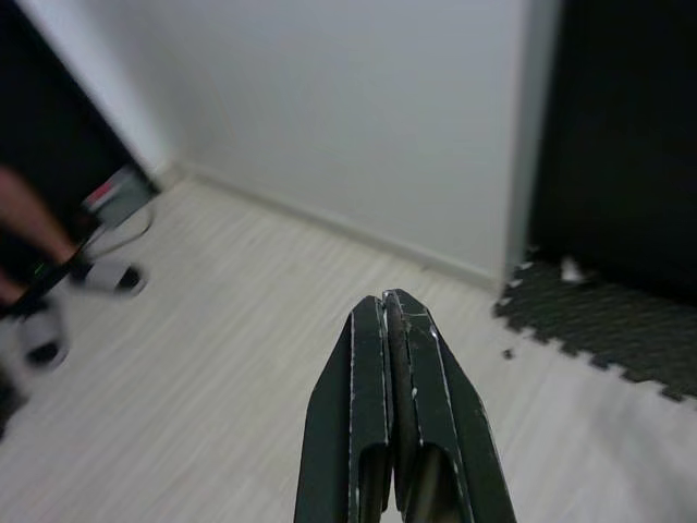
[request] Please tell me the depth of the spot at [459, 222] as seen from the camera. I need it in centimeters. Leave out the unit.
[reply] 83.8
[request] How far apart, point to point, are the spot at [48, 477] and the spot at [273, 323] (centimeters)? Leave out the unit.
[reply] 58.0
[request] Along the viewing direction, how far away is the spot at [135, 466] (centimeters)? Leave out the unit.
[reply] 92.6
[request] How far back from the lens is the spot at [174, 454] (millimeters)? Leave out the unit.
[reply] 922
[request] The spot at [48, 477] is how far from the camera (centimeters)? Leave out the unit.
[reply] 96.1
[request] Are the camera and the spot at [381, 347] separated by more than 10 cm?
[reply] no
